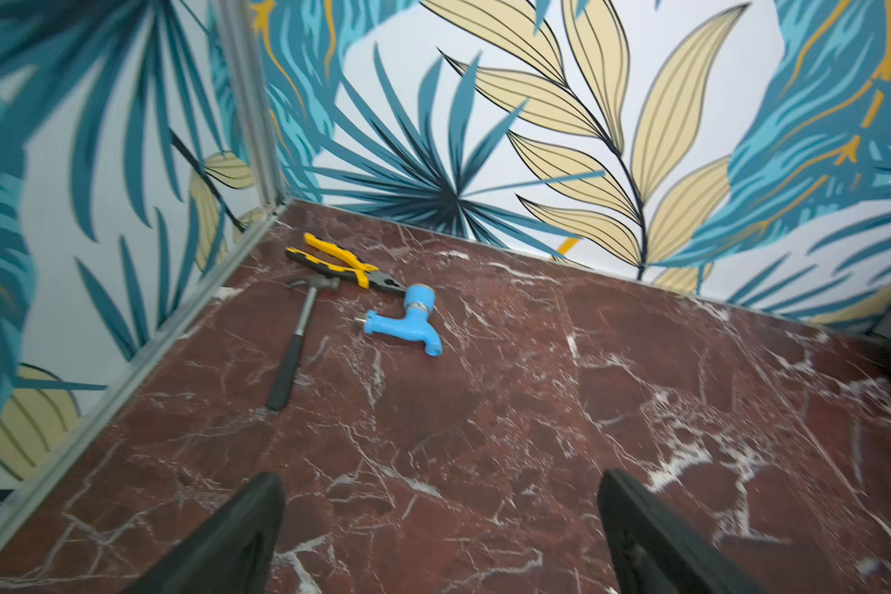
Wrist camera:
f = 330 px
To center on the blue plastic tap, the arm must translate left.
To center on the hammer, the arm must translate left.
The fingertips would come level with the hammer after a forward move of 33.2 cm.
